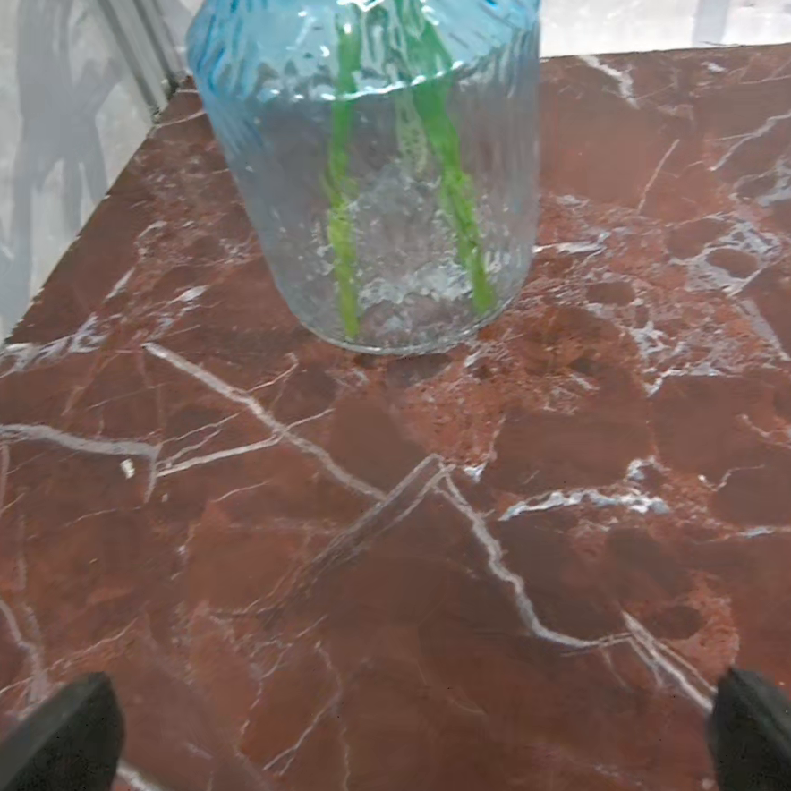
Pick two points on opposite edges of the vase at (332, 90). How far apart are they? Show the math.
Real size ~ 11.1 cm
Opposite edges: (199, 90), (537, 90)
Size in pixels = 537 - 199 = 338 px
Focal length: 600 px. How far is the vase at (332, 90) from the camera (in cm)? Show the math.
Distance = focal length * real size / size in pixels = 600 * 11.1 / 338 = 19.7 cm
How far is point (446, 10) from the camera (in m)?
0.17
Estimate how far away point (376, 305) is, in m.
0.23
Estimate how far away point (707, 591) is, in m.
0.18
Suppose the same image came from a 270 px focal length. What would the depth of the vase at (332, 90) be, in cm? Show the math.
Distance = focal length * real size / size in pixels = 270 * 11.1 / 338 = 8.9 cm
